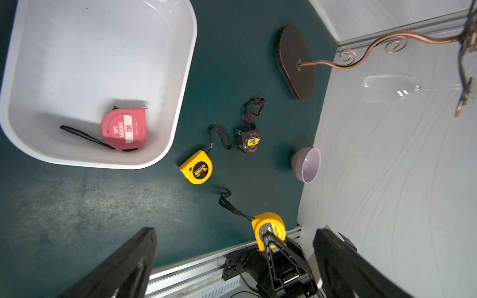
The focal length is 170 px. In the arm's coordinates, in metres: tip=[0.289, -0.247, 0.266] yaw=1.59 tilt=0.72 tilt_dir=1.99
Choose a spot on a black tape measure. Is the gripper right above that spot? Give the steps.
Black tape measure: pixel (247, 138)
Spot straight below the gripper: (153, 159)
Gap right in the picture ≈ 0.211 m
Gap up in the picture ≈ 0.001 m
Picture right, in the arm's axes = (cos(yaw), sin(yaw)) = (cos(1.59), sin(1.59)) = (-0.019, 1.000)
Picture up, in the arm's axes = (-sin(yaw), cos(yaw)) = (-1.000, -0.019)
Move = gap right × picture right + gap up × picture up = 0.211 × (-0.019, 1.000) + 0.001 × (-1.000, -0.019) = (-0.005, 0.211) m
New position = tip + move = (0.289, -0.247) + (-0.005, 0.211) = (0.284, -0.036) m
Length of the move = √((-0.005)² + 0.211²) = 0.211 m
Lined up (within 0.02 m)? 0.211 ≥ 0.02, so no
